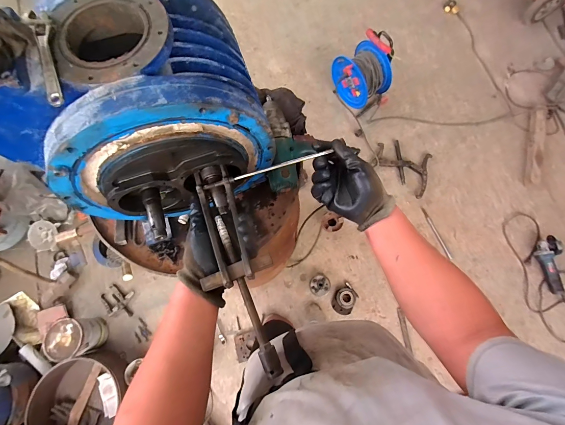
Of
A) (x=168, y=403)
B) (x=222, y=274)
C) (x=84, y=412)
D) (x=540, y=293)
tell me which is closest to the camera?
(x=168, y=403)

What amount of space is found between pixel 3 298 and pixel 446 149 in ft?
8.986

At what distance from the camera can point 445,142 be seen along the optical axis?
1845 mm

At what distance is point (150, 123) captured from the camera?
362 millimetres

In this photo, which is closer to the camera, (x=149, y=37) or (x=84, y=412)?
(x=149, y=37)

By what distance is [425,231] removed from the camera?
5.351 ft

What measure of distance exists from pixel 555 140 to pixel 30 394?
3.324m

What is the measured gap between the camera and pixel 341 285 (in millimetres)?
1511

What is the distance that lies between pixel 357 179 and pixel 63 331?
5.031ft

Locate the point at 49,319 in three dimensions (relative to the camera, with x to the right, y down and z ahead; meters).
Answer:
(-1.224, 0.558, 1.490)

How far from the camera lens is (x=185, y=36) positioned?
0.437 meters

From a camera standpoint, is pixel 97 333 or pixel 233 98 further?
pixel 97 333

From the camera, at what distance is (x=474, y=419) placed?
0.242 meters

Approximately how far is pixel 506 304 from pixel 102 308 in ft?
7.315

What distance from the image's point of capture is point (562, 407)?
0.773ft

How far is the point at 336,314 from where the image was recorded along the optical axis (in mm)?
1489

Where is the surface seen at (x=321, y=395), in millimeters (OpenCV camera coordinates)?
(47, 219, 340)

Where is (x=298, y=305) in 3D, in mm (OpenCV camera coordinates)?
(86, 498, 1529)

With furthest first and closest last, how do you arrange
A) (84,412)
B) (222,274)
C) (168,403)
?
(84,412) > (222,274) > (168,403)

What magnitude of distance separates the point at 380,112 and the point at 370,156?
0.332 metres

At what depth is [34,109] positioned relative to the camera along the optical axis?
37.5 centimetres

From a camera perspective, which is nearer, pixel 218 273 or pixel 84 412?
pixel 218 273

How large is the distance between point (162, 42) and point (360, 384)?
491 mm
